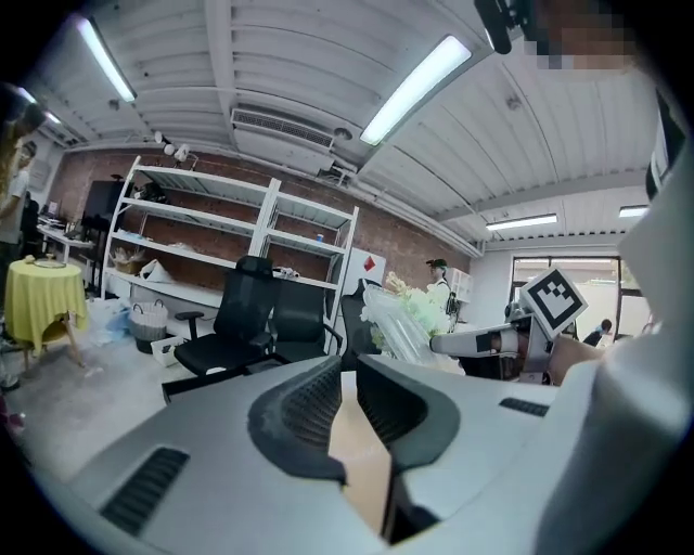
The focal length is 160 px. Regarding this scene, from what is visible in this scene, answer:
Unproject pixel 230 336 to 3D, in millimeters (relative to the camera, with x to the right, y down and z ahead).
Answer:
(-919, 472, 1090)

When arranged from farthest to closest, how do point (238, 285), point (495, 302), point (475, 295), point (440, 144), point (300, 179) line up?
1. point (475, 295)
2. point (495, 302)
3. point (300, 179)
4. point (440, 144)
5. point (238, 285)

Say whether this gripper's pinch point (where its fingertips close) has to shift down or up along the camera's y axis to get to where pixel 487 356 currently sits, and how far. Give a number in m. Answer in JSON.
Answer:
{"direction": "down", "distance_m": 0.033}

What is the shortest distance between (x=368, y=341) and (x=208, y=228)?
2.428 metres

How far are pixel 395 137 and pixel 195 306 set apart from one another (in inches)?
116.74

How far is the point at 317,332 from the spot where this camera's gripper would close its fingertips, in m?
1.456

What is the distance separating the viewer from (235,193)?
1656 mm

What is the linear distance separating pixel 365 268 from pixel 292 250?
1.042 m

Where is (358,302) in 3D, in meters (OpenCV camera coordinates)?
(0.099, 0.227, 1.408)

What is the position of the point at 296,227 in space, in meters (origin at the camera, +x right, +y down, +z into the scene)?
(-0.721, -0.716, 2.229)

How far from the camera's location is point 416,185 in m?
2.375

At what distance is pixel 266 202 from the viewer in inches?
59.18

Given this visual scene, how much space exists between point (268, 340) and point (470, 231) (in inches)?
172.11

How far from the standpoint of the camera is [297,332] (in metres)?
1.360

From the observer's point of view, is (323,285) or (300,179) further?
(300,179)

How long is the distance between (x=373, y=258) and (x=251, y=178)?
6.898ft

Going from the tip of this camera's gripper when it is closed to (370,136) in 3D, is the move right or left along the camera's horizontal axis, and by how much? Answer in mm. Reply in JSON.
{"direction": "right", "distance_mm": 216}

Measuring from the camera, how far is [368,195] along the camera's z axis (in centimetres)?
237.6

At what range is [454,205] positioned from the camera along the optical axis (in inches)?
100.35

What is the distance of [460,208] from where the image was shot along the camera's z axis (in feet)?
8.343

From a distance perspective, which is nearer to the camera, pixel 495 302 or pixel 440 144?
pixel 440 144

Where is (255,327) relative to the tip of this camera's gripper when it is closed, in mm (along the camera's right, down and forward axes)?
(-705, 335, 1011)

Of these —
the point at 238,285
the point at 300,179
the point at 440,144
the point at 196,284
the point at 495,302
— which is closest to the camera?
the point at 238,285

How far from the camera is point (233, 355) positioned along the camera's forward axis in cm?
95.0

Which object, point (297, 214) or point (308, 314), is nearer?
point (308, 314)

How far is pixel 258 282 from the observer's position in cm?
123.6

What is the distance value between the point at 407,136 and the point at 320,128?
1058 mm
